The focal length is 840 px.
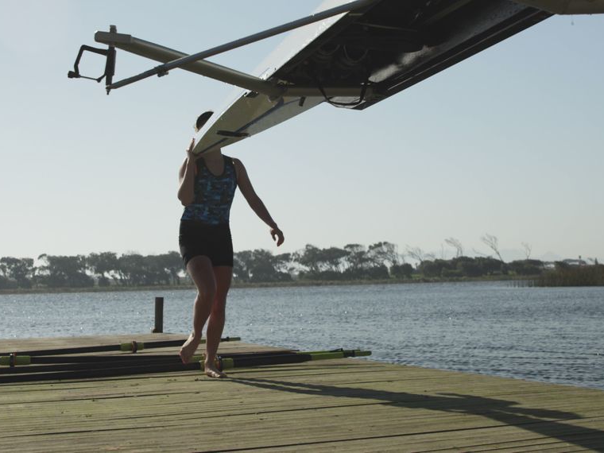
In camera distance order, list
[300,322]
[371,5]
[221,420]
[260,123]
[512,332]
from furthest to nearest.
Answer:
[300,322] → [512,332] → [260,123] → [221,420] → [371,5]

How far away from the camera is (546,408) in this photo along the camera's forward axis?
15.1 feet

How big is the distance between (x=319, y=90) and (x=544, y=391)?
2.32m

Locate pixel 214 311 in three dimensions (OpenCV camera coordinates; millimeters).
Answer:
(-651, 638, 6260)

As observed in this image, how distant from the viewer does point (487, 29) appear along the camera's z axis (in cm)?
417

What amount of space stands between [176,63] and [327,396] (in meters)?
2.33

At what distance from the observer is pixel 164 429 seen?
407cm

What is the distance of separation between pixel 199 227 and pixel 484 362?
12.0 m

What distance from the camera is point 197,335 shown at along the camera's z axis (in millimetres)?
6223

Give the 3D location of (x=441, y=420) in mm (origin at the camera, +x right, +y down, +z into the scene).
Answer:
(695, 970, 4227)

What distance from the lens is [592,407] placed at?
4.61m

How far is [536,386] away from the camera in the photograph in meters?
5.51

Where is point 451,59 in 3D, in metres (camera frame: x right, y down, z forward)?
(0.80, -0.90, 4.54)

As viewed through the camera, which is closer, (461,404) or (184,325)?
(461,404)

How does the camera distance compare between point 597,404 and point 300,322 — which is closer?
point 597,404

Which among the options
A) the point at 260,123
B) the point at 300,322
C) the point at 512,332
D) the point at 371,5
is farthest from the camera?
the point at 300,322

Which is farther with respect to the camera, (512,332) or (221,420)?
(512,332)

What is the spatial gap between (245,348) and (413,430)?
5.45 metres

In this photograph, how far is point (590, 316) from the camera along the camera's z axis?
32886mm

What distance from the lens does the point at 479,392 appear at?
527 centimetres

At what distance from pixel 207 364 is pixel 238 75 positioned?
2607 millimetres

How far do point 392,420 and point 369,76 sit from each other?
2038mm

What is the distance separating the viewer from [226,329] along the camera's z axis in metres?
32.3
